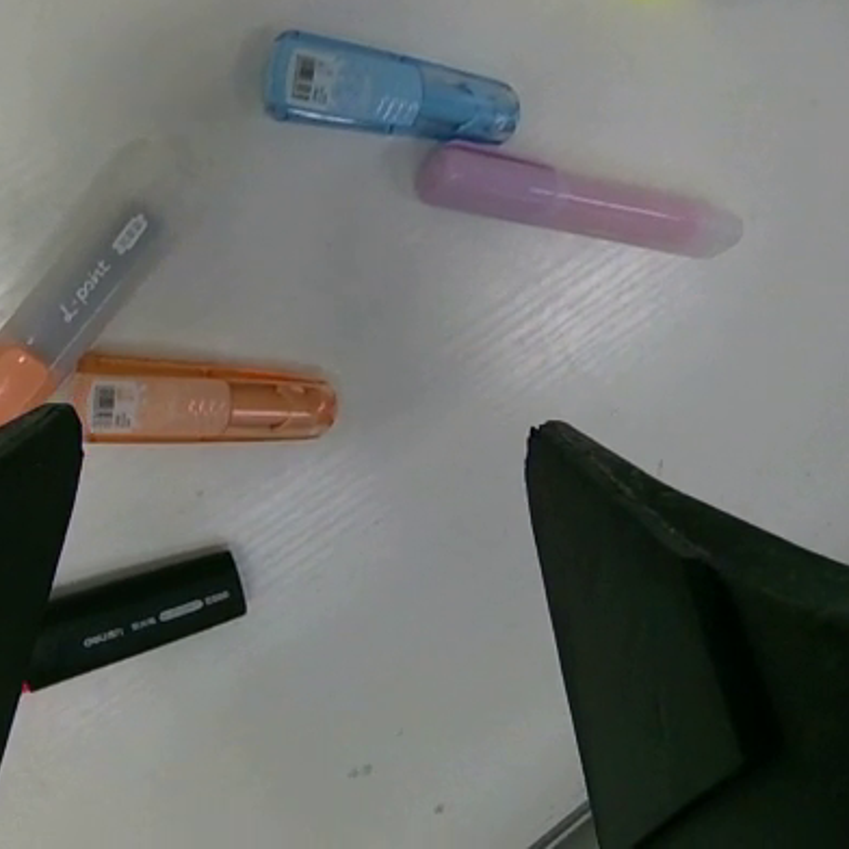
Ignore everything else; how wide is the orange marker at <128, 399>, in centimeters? Around 2.4 cm
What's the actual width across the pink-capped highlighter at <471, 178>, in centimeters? Around 2.0 cm
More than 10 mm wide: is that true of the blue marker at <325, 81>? Yes
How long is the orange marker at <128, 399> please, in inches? Around 3.3 in
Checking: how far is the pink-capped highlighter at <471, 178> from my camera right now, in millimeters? Around 270 mm
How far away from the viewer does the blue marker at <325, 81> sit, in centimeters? Around 25.7 cm
